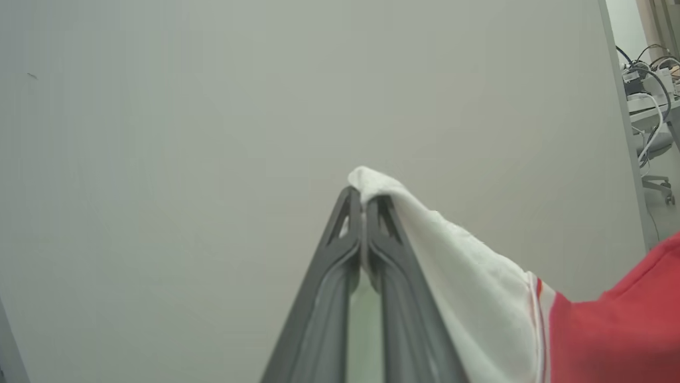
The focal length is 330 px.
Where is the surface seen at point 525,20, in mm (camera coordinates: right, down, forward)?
(332, -306, 543)

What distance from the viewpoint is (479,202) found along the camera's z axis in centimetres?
56.1

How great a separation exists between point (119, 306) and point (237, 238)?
0.641 ft

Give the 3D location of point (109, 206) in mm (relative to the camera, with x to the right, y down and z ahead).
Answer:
(-334, 22, 475)

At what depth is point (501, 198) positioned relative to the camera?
56.7cm

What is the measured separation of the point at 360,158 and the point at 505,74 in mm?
301

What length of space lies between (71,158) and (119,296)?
0.696 ft

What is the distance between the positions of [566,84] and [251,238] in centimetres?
62.0

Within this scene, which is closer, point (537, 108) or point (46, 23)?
point (46, 23)

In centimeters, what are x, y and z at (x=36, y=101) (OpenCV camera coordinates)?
(-43.1, -12.7, 44.9)

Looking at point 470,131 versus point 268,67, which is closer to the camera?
point 268,67

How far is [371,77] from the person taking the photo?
51.6cm

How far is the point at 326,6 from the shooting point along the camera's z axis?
0.496 metres

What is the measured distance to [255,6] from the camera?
0.482 m

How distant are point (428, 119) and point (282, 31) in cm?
27.6

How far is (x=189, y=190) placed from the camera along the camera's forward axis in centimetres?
49.3

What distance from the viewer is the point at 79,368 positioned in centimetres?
48.5

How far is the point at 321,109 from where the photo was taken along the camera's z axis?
512 millimetres

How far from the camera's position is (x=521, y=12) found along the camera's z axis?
541mm

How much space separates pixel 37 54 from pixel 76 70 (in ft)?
0.192
